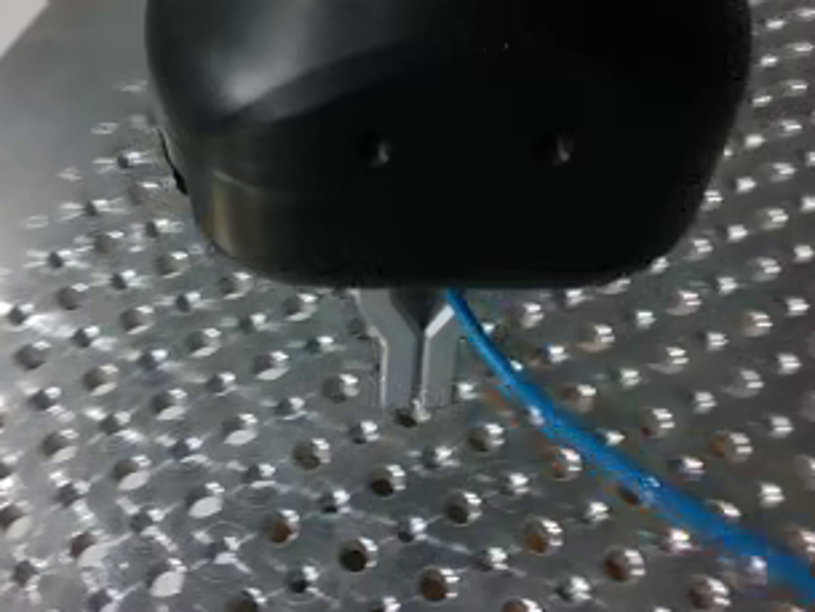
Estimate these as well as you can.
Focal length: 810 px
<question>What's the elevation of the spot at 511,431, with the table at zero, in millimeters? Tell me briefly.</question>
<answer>It's 0 millimetres up.</answer>
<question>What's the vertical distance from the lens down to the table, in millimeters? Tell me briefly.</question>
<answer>The camera is at 194 millimetres.</answer>
